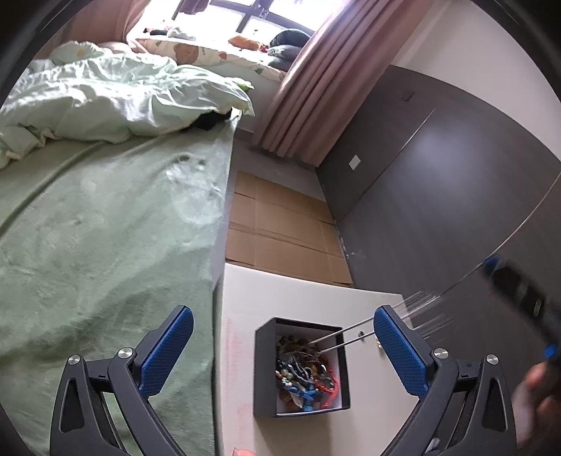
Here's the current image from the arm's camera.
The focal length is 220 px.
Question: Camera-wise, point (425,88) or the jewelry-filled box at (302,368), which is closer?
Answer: The jewelry-filled box at (302,368), by the look of it.

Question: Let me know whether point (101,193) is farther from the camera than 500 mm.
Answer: no

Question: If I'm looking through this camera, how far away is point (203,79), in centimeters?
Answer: It's about 50.2 cm away.

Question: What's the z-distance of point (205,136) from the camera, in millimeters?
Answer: Close to 534 mm.

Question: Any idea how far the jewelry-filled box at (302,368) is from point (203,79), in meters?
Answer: I get 0.775 m.

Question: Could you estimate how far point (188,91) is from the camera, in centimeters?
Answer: The depth is 48.1 cm.

